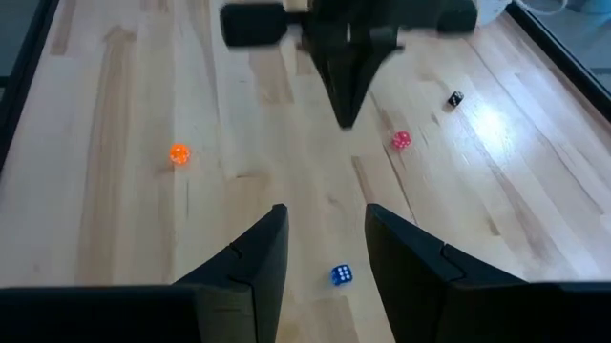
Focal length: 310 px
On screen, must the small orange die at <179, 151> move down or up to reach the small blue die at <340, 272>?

Down

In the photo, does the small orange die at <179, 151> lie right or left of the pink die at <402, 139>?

Left

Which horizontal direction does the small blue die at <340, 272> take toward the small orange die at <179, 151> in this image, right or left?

Left

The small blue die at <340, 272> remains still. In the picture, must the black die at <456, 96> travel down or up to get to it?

Down

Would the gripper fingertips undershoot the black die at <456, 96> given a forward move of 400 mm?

No

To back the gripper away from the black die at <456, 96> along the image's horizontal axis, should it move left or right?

Left

